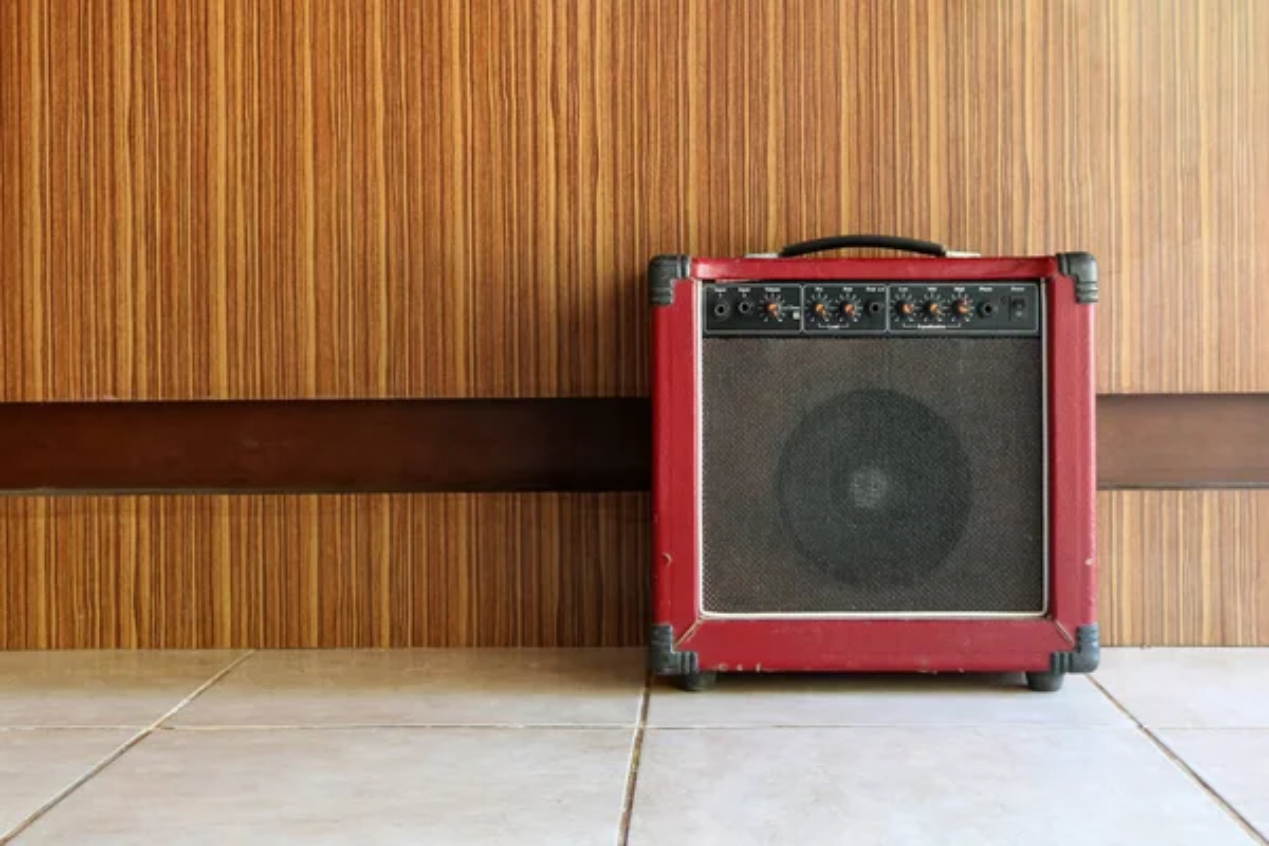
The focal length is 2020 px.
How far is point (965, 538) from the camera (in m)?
1.543
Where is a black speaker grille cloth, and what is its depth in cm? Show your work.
Position in the image: (872, 474)
Edges: (703, 474), (1041, 479)
Apparent size = √((1041 - 703)² + (479 - 474)²) = 338 px
True size ≈ 25.8 cm
Distance = focal length · true size / apparent size = 2020 · 25.8 / 338 = 154.2 cm
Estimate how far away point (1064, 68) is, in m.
1.704
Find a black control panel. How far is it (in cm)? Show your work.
Position in the image: (872, 307)
Edges: (707, 307), (1037, 307)
Apparent size = 1037 - 707 = 330 px
True size ≈ 25.1 cm
Distance = focal length · true size / apparent size = 2020 · 25.1 / 330 = 153.6 cm
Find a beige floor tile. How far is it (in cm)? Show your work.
Position in the image: (880, 701)
Edges: (652, 701), (1113, 705)
Apparent size = √((1113 - 652)² + (705 - 701)²) = 461 px
True size ≈ 35.0 cm
Distance = focal length · true size / apparent size = 2020 · 35.0 / 461 = 153.4 cm
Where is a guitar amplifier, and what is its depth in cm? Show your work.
Position in the image: (874, 462)
Edges: (654, 449), (1094, 474)
Apparent size = √((1094 - 654)² + (474 - 449)²) = 441 px
True size ≈ 33.6 cm
Distance = focal length · true size / apparent size = 2020 · 33.6 / 441 = 153.9 cm
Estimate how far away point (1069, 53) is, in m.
1.703
